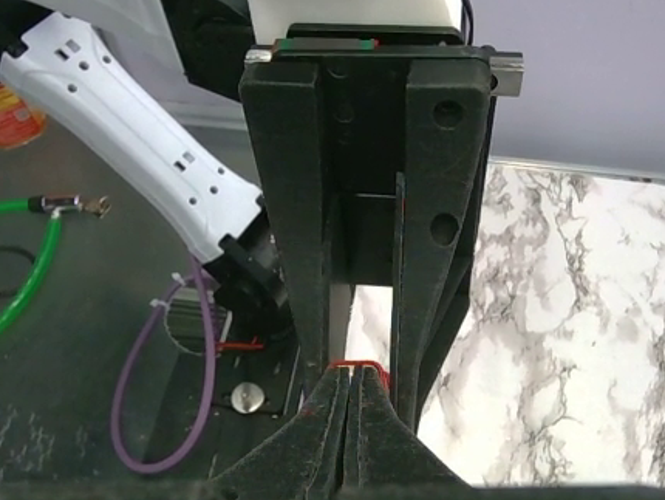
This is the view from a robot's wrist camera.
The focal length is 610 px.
Checking point column 25, row 262 against point column 351, row 239, the farther from the camera turns out to be point column 25, row 262.
The image puts point column 144, row 321 at a depth of 61.5 cm.
The distance from the camera to point column 559, row 424 exceeds that to point column 483, row 119 by 36.1 cm.
The range from the camera to point column 266, row 273 is 48.4 cm.
The Euclidean distance from point column 144, row 321 to point column 351, row 239 measures 44.5 cm.
The 3D distance between point column 266, row 273 and point column 559, row 424 comes to 29.2 cm.
Point column 483, row 119 and point column 221, row 243 are 33.6 cm apart.
The range from the camera to point column 221, row 243 is 47.2 cm.
